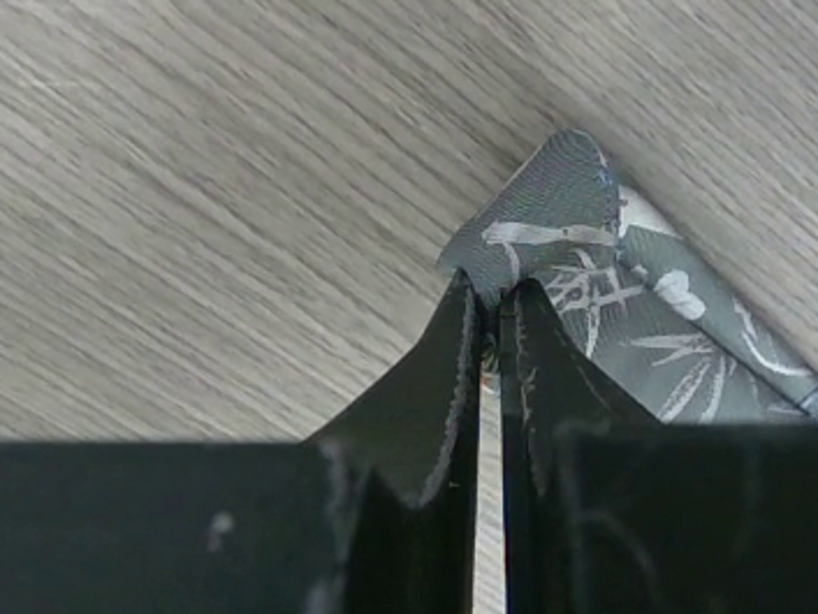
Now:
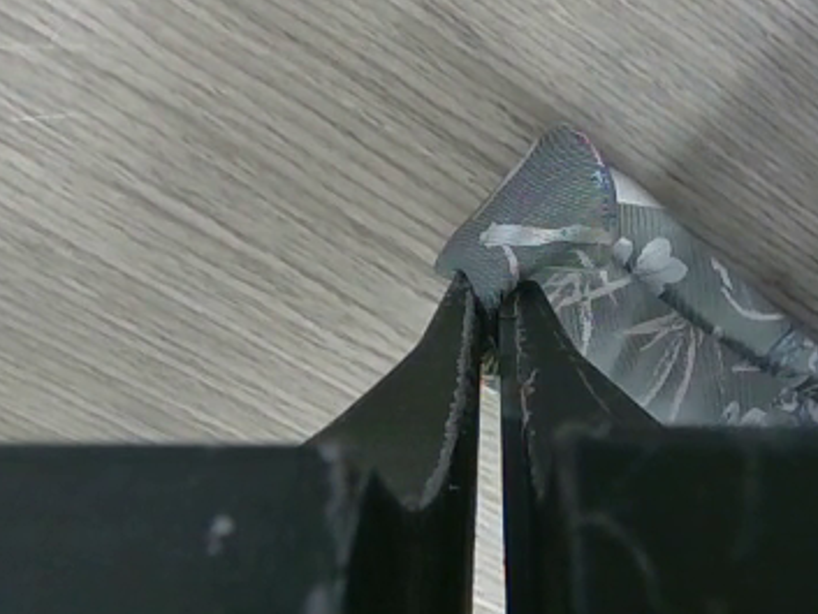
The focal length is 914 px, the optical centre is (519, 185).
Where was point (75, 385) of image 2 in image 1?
[65, 370]
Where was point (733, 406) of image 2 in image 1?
hidden
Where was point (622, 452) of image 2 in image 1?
on the gripper
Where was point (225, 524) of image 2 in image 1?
on the gripper
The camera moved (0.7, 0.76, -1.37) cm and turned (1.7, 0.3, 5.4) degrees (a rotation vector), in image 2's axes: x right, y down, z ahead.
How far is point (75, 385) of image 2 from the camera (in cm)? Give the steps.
Same point in image 1: (65, 370)
Lens distortion: small
Without the rotation = (65, 370) rotated by (-1.7, -0.3, -5.4) degrees = (77, 442)
Disparity in y = 442 - 385 = 57 px
Pixels from centre = 442 - 185 = 257 px
Depth = (focal length * move down - pixels from centre * move ahead) / disparity = (914 * 0.76 - 257 * (-1.37)) / 57 = (694.64 - (-352.09)) / 57 = 1046.73 / 57 = 18.4 cm
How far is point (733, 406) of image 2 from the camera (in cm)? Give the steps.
Same point in image 1: hidden, so can't triangulate
Estimated depth ~ 18.8 cm
